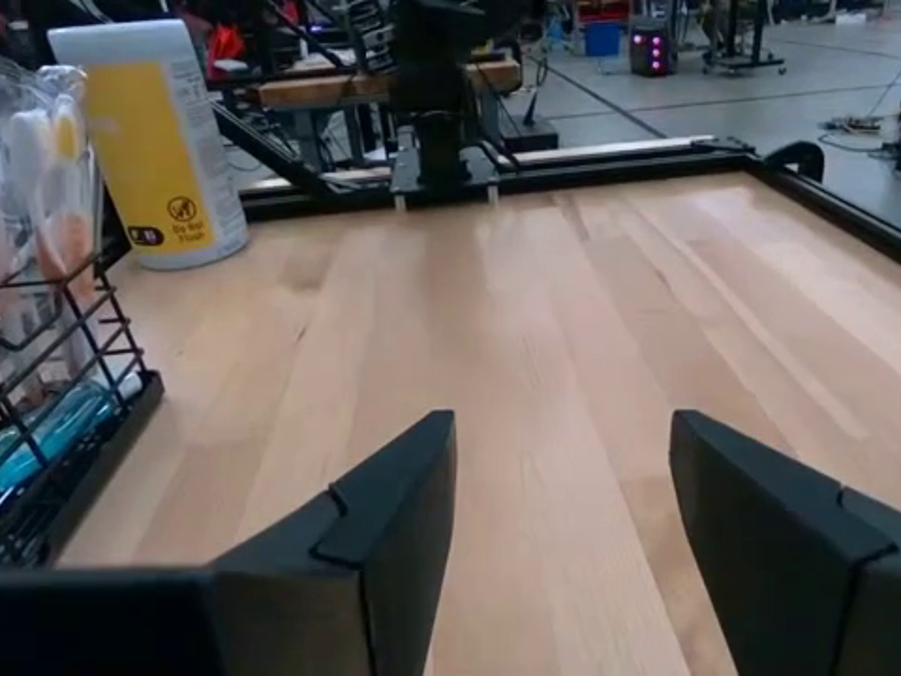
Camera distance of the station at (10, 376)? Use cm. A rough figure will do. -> 30 cm
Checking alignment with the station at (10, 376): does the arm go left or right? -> left
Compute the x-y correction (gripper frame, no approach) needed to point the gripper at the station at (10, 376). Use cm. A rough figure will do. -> left: 26 cm / down: 7 cm
